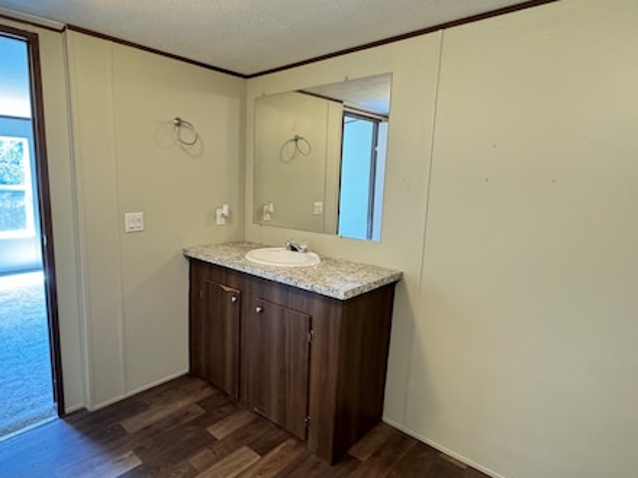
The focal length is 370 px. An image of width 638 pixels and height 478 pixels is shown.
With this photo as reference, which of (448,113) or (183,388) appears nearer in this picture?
(448,113)

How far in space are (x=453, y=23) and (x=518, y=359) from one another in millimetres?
1653

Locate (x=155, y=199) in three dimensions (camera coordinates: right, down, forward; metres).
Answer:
(-1.10, -0.26, 2.34)

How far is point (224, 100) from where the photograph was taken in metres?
2.67

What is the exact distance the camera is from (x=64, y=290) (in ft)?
6.59

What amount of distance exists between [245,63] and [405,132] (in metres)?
1.22

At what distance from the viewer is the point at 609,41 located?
1.61m

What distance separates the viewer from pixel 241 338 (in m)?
2.29

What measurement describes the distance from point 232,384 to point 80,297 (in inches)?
43.5

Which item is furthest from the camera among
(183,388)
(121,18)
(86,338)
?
(183,388)

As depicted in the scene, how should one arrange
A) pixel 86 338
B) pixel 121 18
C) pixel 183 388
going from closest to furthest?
pixel 121 18, pixel 86 338, pixel 183 388

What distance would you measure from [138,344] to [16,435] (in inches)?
30.9

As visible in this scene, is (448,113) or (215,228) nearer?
(448,113)

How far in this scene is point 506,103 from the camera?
6.01 ft

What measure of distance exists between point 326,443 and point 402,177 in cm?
149

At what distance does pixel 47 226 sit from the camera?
1888 mm

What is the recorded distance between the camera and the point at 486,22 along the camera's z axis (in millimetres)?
1844

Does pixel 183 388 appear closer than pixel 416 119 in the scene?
No

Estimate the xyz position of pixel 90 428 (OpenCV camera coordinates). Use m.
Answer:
(-1.34, 1.11, 1.99)

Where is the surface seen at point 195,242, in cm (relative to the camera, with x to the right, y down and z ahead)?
(-93, 3, 263)

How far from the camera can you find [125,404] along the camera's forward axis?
224 centimetres

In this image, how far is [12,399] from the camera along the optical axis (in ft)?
7.07

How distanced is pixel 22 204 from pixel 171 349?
4.74 m
